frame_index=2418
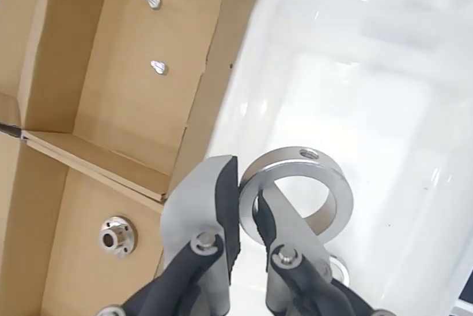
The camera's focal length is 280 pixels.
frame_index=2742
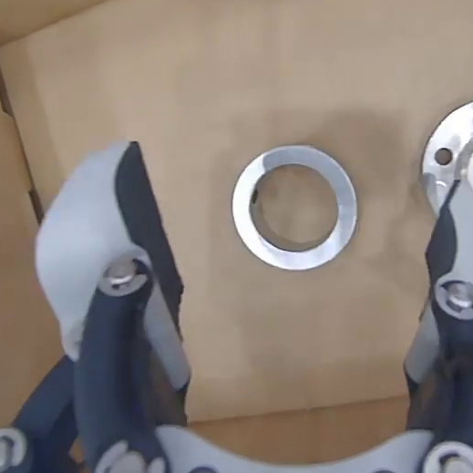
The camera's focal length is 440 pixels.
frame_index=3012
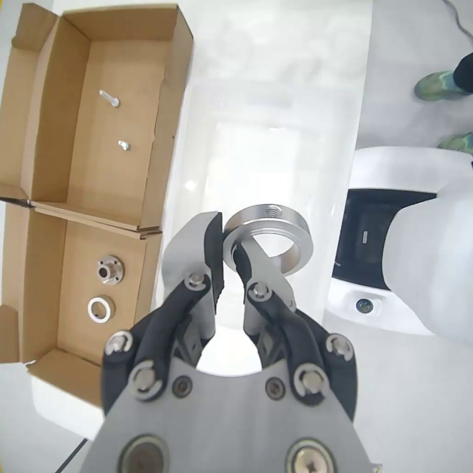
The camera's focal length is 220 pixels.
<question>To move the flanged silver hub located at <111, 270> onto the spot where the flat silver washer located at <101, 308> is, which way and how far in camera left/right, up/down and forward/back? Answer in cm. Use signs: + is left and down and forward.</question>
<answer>3.6, 7.9, 3.0</answer>
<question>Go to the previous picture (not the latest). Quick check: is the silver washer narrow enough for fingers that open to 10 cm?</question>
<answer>Yes</answer>
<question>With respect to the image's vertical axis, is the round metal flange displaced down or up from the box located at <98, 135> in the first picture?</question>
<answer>down</answer>
